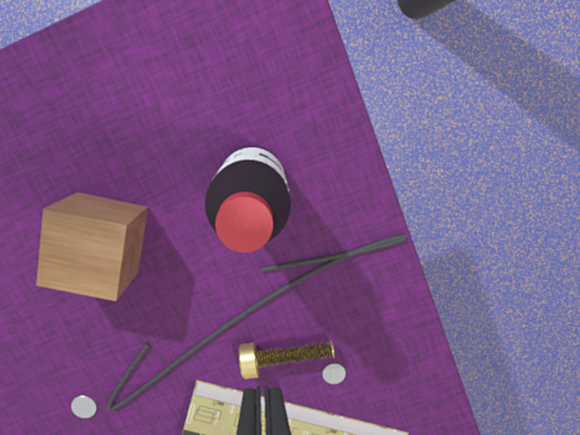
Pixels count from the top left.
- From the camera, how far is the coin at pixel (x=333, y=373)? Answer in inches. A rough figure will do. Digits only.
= 17
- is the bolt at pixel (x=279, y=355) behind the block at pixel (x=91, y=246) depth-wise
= yes
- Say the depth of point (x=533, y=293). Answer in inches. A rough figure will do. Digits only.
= 46
